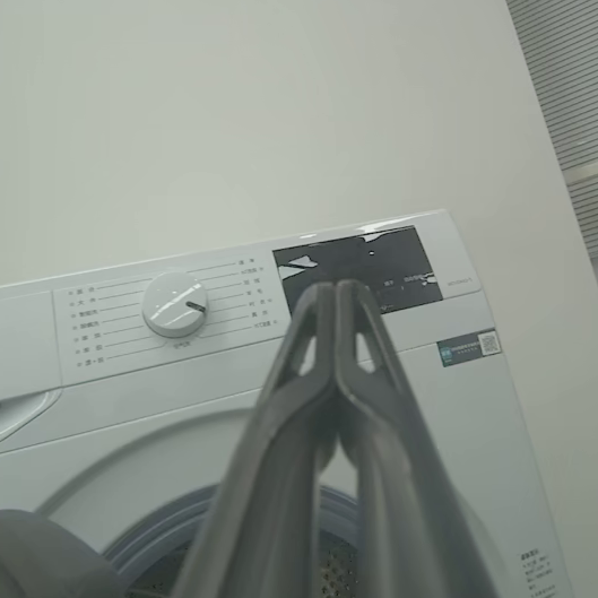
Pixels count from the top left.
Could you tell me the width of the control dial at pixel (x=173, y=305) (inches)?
About 2.2 inches across.
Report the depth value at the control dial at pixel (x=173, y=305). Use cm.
Depth: 48.1 centimetres.
